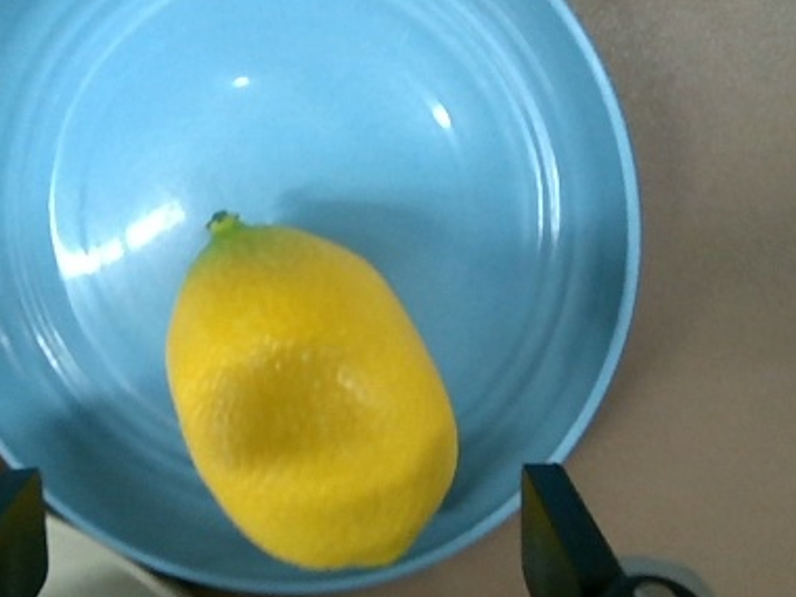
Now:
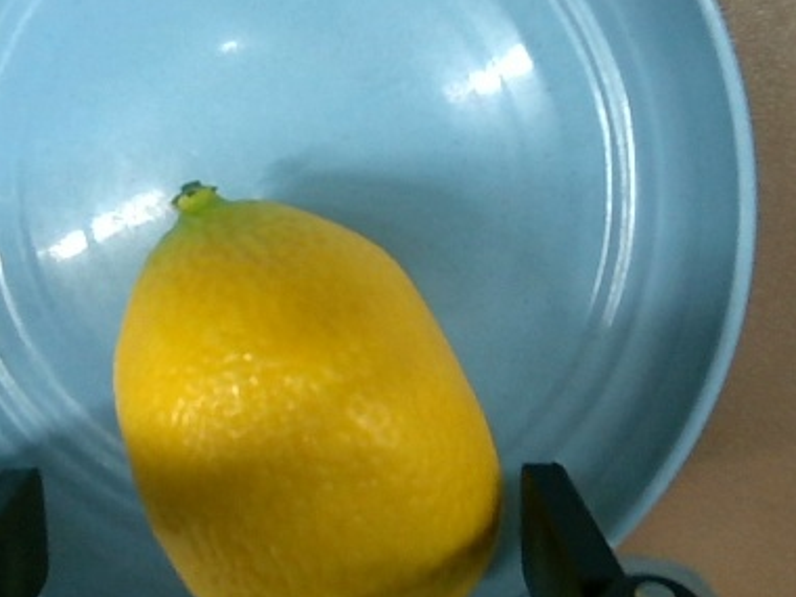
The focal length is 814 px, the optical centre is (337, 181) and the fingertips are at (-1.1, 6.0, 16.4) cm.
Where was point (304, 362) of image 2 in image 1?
[307, 343]
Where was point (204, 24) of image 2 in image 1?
[226, 85]
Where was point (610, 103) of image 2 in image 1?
[539, 145]
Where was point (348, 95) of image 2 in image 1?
[339, 141]
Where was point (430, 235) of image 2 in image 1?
[404, 246]
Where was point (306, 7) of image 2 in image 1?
[305, 72]
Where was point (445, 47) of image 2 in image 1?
[412, 102]
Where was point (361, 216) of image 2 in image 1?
[349, 233]
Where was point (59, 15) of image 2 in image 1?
[112, 78]
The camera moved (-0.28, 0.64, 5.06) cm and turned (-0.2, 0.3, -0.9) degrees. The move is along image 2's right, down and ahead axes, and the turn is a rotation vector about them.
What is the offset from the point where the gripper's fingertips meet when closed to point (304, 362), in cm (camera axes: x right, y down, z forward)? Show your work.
Match in image 1: (307, 343)
Lens distortion: small
Corrected for the turn = (307, 343) rotated by (0.2, -0.3, 0.9) degrees = (300, 340)
Parallax in y = 340 - 362 = -22 px
Pixels from centre = 340 - 181 = 159 px
Depth = (focal length · move down - pixels from centre · move ahead) / parallax = (814 · 0.64 - 159 · 5.06) / (-22) = (520.96 - 804.54) / (-22) = -283.58 / (-22) = 12.9 cm
Right of the camera = (x - centre x) · depth / focal length = (304 - 337) · 12.9 / 814 = -0.5 cm
Down from the camera = (y - centre y) · depth / focal length = (362 - 181) · 12.9 / 814 = 2.9 cm
From the fingertips = (right, down, depth) - fingertips = (-0.5, 2.9, 12.9) - (-1.1, 6.0, 16.4) = (0.6, -3.1, -3.5) cm
Would closing now pinch that exact spot? no
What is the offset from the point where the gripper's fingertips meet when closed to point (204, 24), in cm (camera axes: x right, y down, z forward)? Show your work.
Match in image 1: (226, 85)
Lens distortion: small
Corrected for the turn = (226, 85) rotated by (0.2, -0.3, 0.9) degrees = (223, 80)
Parallax in y = 80 - 24 = 56 px
Pixels from centre = 80 - 181 = -101 px
Depth = (focal length · move down - pixels from centre · move ahead) / parallax = (814 · 0.64 - (-101) · 5.06) / 56 = (520.96 - (-511.06)) / 56 = 1032.02 / 56 = 18.4 cm
Right of the camera = (x - centre x) · depth / focal length = (204 - 337) · 18.4 / 814 = -3.0 cm
Down from the camera = (y - centre y) · depth / focal length = (24 - 181) · 18.4 / 814 = -3.5 cm
From the fingertips = (right, down, depth) - fingertips = (-3.0, -3.5, 18.4) - (-1.1, 6.0, 16.4) = (-1.9, -9.5, 2.0) cm
Would closing now pinch that exact spot? no
